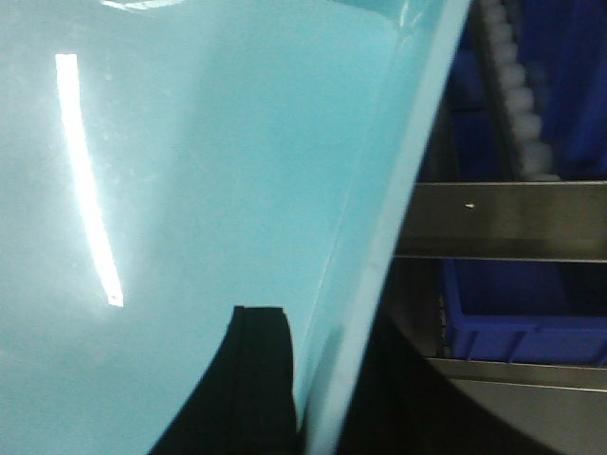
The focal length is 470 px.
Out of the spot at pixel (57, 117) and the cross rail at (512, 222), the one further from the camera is the cross rail at (512, 222).
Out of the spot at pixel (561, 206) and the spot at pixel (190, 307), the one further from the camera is the spot at pixel (561, 206).
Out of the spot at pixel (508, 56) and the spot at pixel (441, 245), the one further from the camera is the spot at pixel (508, 56).
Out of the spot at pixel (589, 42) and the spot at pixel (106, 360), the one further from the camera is the spot at pixel (589, 42).
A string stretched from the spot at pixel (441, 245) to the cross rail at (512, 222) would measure 2.2 inches.
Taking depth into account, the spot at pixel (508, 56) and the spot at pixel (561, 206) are 7.7 inches apart.
